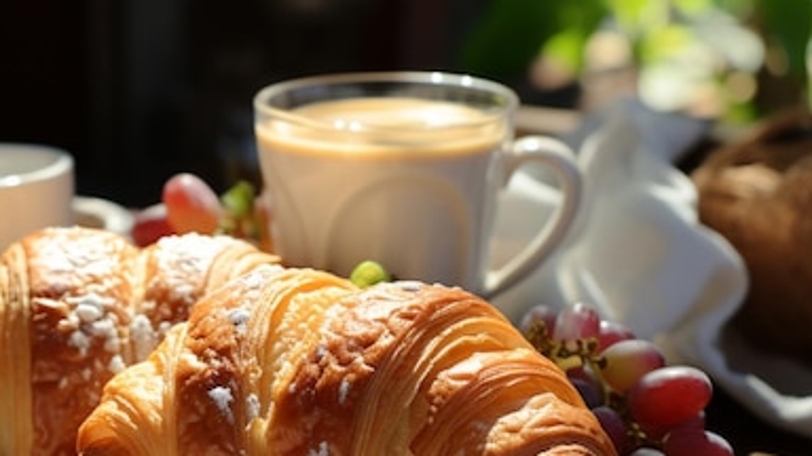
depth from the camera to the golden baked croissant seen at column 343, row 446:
57 cm
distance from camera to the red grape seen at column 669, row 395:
65 cm
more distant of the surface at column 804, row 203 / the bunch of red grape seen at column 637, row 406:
The surface at column 804, row 203
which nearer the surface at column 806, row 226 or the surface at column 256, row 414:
The surface at column 256, row 414
